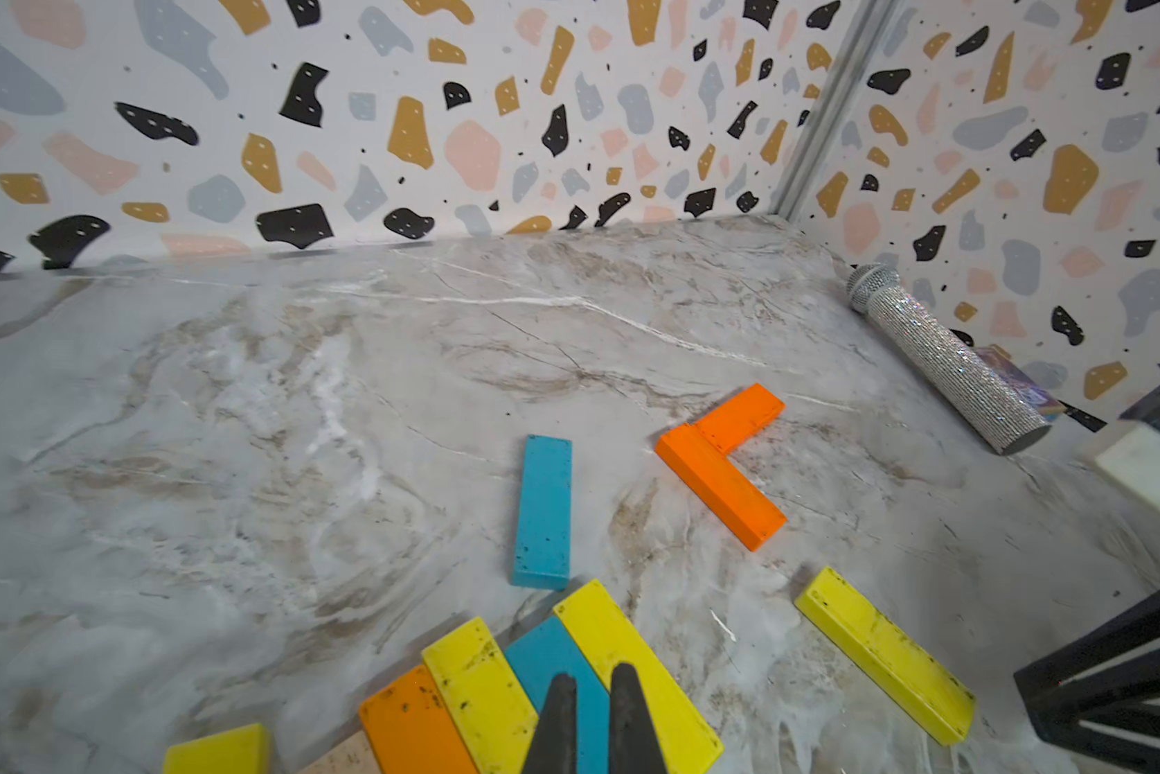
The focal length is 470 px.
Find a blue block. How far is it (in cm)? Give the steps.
Position in the image: (544, 492)
Edges: (539, 587), (555, 439)
Span in pixels = √((555 - 539)² + (587 - 439)²) = 149 px
Actual span ≈ 8.8 cm
Depth = focal length · actual span / span in pixels = 470 · 8.8 / 149 = 27.8 cm
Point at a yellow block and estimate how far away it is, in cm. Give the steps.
Position in the image: (877, 645)
Edges: (872, 678), (909, 637)
Span in pixels = √((909 - 872)² + (678 - 637)²) = 55 px
Actual span ≈ 3.1 cm
Depth = focal length · actual span / span in pixels = 470 · 3.1 / 55 = 26.5 cm
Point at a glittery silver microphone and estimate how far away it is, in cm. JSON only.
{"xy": [1006, 420], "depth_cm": 39.0}
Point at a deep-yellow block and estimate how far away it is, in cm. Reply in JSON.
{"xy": [489, 705], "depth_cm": 19.4}
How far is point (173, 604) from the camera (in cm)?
20.8
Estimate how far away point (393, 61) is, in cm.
37.7
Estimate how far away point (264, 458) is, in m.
0.264
